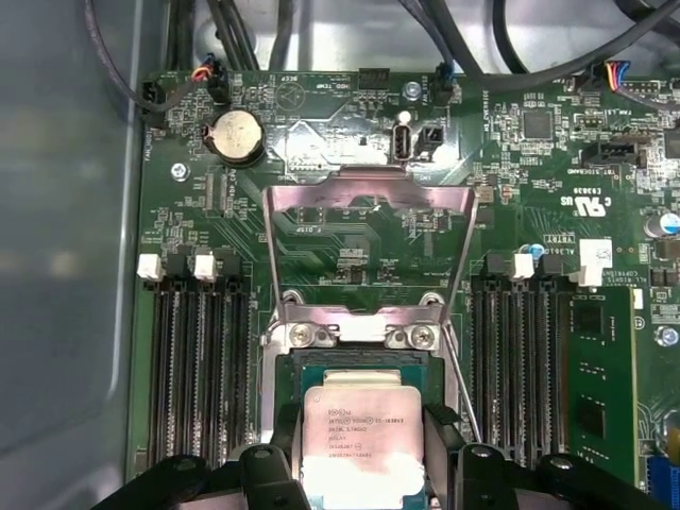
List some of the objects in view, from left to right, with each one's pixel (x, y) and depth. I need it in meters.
- black cable: [94, 32]; 0.135 m
- black cable: [171, 64]; 0.190 m
- black cable: [185, 55]; 0.192 m
- black cable: [228, 41]; 0.186 m
- black cable: [234, 18]; 0.186 m
- black cable: [278, 54]; 0.191 m
- black cable: [452, 45]; 0.142 m
- black cable: [513, 63]; 0.180 m
- green motherboard: [565, 319]; 0.158 m
- black cable: [631, 96]; 0.171 m

